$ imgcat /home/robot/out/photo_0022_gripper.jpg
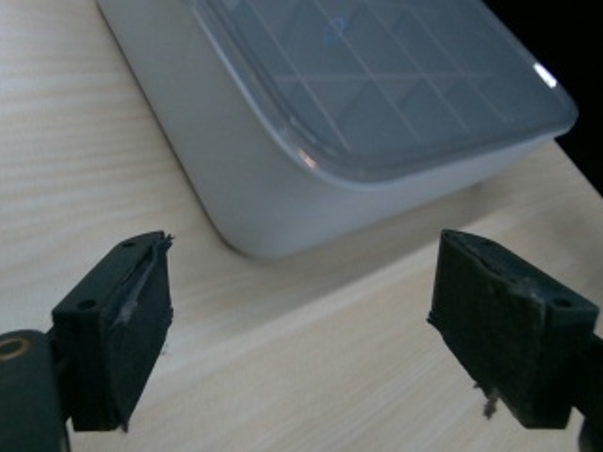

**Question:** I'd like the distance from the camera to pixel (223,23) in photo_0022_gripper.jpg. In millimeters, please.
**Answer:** ~160 millimetres

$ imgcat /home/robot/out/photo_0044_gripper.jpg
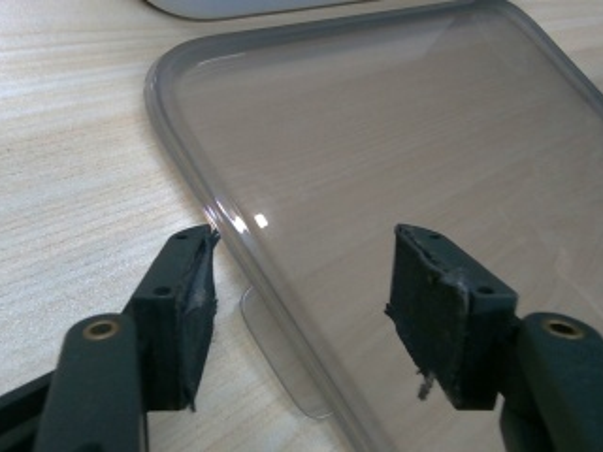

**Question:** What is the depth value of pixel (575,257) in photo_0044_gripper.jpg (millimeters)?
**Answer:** ~219 millimetres

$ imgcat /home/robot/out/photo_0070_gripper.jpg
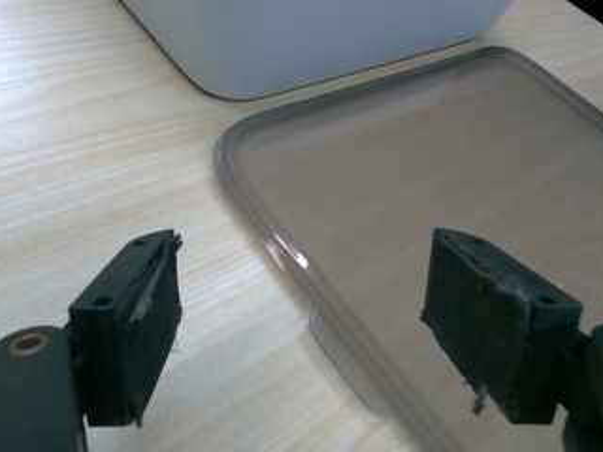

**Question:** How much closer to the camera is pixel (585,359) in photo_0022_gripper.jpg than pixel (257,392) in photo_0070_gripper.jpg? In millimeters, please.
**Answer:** 66 millimetres

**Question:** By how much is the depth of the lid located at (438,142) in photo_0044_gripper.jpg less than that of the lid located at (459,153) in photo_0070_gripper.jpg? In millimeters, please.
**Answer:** 40 millimetres

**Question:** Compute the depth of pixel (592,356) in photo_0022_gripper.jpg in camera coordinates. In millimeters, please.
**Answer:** ~70 millimetres

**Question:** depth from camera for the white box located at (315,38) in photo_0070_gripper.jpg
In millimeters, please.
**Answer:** ~205 millimetres

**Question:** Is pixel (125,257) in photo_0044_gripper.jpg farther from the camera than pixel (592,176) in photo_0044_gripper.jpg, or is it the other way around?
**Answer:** pixel (592,176) in photo_0044_gripper.jpg

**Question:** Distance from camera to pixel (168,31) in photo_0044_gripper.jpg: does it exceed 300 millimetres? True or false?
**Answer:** false

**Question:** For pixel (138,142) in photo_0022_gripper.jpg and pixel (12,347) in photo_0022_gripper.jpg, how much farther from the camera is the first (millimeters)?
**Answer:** ~151 millimetres

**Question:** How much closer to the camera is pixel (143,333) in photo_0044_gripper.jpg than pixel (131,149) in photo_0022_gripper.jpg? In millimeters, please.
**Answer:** 139 millimetres

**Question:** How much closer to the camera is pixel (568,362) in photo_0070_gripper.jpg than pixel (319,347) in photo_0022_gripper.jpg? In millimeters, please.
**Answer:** 136 millimetres

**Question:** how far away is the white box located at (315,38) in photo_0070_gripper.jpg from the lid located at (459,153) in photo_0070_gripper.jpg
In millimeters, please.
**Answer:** ~111 millimetres

